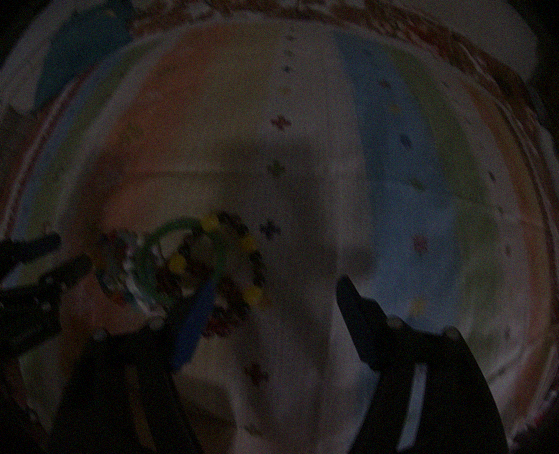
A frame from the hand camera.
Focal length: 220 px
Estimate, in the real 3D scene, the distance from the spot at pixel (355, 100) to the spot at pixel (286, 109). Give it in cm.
Somewhere around 9.0 centimeters.
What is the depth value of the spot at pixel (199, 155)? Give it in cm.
I'd estimate 19.1 centimeters.
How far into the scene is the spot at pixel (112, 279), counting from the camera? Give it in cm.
Approximately 14.1 centimeters.
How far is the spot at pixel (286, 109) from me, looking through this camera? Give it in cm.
That's 20.8 centimeters.
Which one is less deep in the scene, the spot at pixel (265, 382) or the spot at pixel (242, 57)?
The spot at pixel (265, 382), by the look of it.
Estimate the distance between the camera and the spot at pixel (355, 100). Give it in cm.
The camera is 21.6 centimeters from the spot at pixel (355, 100).
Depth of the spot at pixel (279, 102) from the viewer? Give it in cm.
Estimated at 21.1 centimeters.
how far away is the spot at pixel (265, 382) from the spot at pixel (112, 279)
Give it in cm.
roughly 15.2 centimeters
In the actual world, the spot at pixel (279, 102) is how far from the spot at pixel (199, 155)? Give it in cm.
Roughly 10.7 centimeters in a straight line.
